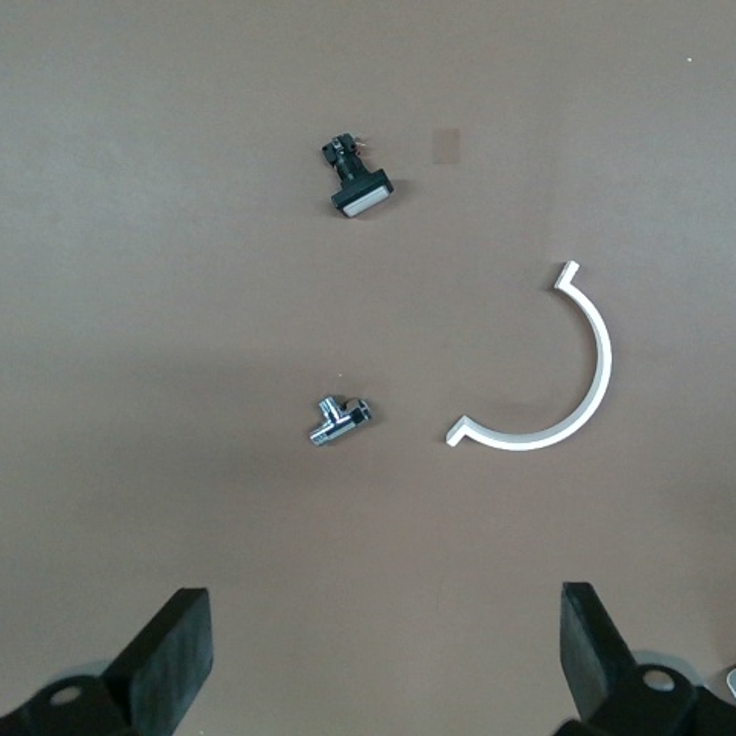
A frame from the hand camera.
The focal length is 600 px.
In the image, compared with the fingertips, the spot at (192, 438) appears higher.
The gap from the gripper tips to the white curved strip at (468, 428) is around 37.4 cm.
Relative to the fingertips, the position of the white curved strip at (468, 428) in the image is higher.
